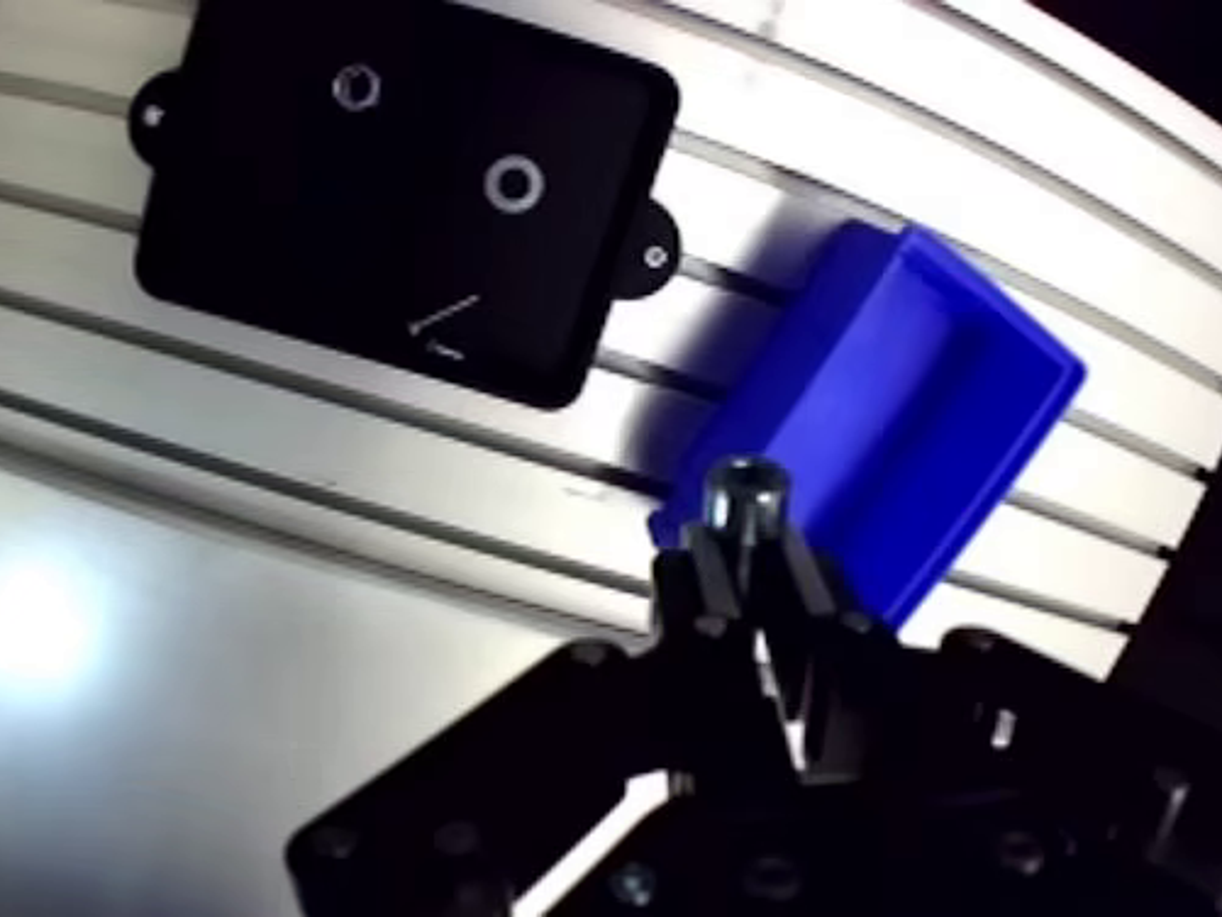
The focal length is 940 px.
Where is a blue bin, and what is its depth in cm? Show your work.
Location: (903, 415)
Edge pixels: (750, 358), (986, 519)
Size in pixels = √((986 − 750)² + (519 − 358)²) = 286 px
Real size ≈ 12.1 cm
Distance = focal length × real size ÷ size in pixels = 940 × 12.1 ÷ 286 = 39.8 cm
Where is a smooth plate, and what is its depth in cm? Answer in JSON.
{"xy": [84, 662], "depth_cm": 43.6}
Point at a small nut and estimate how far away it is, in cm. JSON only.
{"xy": [354, 89], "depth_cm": 34.8}
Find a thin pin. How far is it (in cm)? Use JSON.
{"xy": [442, 315], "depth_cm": 38.4}
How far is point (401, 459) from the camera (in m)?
0.415
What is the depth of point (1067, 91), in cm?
36.6
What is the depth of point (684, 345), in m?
0.403
